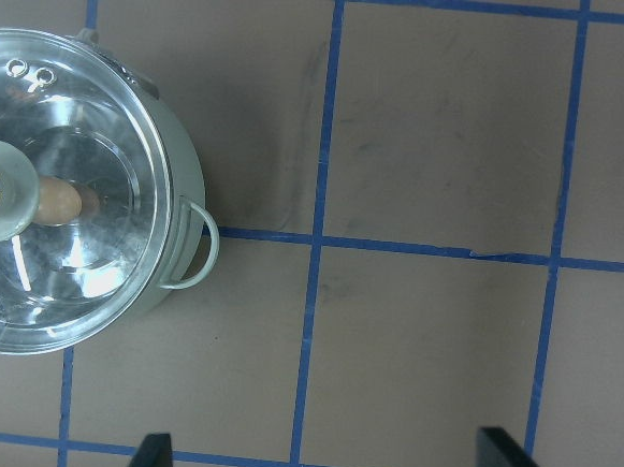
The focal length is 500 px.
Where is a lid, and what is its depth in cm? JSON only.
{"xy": [55, 185], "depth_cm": 41.1}
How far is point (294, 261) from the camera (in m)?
0.497
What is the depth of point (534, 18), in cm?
47.2
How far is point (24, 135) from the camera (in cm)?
44.2
